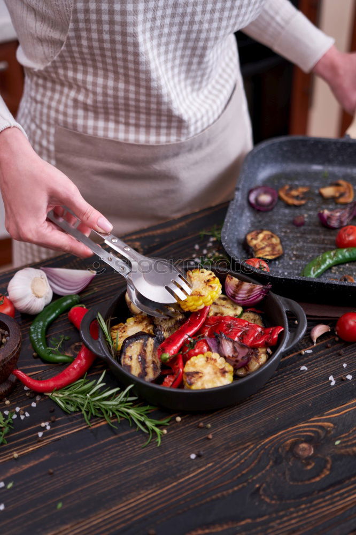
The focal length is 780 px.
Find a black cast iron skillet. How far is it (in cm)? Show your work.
Location: (205, 395)
Endpoints: (93, 351), (303, 334)
Apparent size = √((303 − 93)² + (351 − 334)²) = 211 px
True size ≈ 23.3 cm
Depth = focal length × true size ÷ apparent size = 780 × 23.3 ÷ 211 = 86.1 cm
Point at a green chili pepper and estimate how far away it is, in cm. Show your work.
Location: (44, 325)
Endpoints: (41, 358), (60, 297)
Apparent size = √((60 − 41)² + (358 − 297)²) = 64 px
True size ≈ 8.0 cm
Depth = focal length × true size ÷ apparent size = 780 × 8.0 ÷ 64 = 97.5 cm
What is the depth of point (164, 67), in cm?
105.1
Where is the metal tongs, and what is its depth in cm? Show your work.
Location: (137, 273)
Endpoints: (51, 211), (182, 299)
Apparent size = √((182 − 51)² + (299 − 211)²) = 158 px
True size ≈ 18.9 cm
Depth = focal length × true size ÷ apparent size = 780 × 18.9 ÷ 158 = 93.3 cm
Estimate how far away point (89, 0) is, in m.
0.966
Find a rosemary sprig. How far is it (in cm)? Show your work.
Location: (108, 405)
Endpoints: (55, 390), (168, 424)
Apparent size = √((168 − 55)² + (424 − 390)²) = 118 px
True size ≈ 13.2 cm
Depth = focal length × true size ÷ apparent size = 780 × 13.2 ÷ 118 = 87.3 cm
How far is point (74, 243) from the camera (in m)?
0.943
